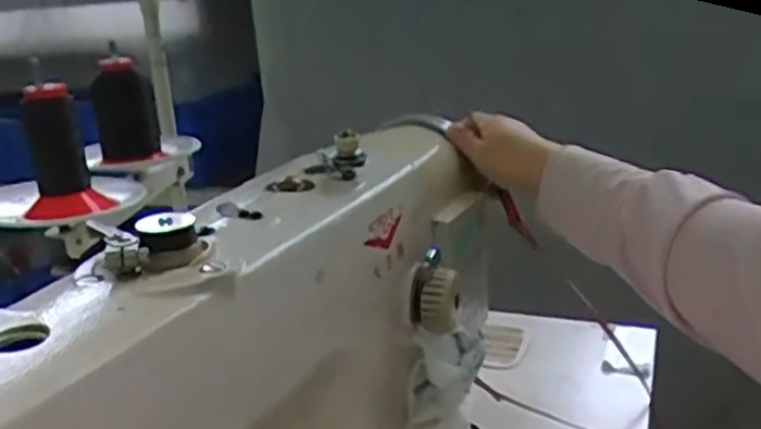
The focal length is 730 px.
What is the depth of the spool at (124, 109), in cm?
66.1
